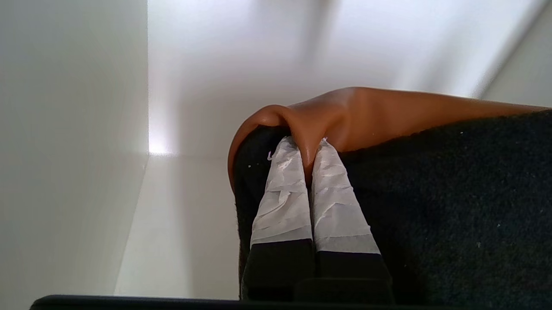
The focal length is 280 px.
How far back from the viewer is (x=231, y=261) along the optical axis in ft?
1.460
